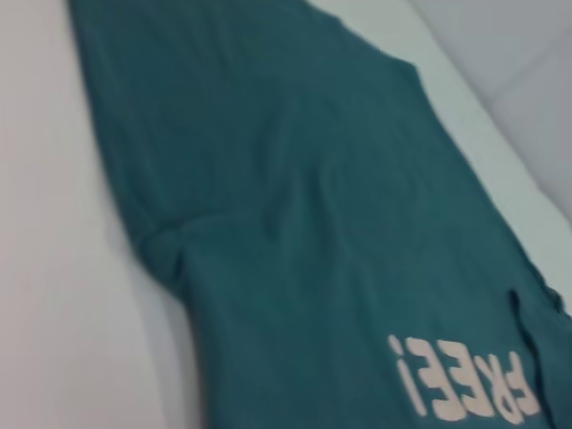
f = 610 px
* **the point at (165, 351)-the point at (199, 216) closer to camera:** The point at (165, 351)
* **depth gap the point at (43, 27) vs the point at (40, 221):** 8.6 cm
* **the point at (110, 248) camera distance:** 27.9 cm
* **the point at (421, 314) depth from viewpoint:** 43.2 cm
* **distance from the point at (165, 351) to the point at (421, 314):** 22.4 cm
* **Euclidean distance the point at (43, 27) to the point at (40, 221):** 14.1 cm
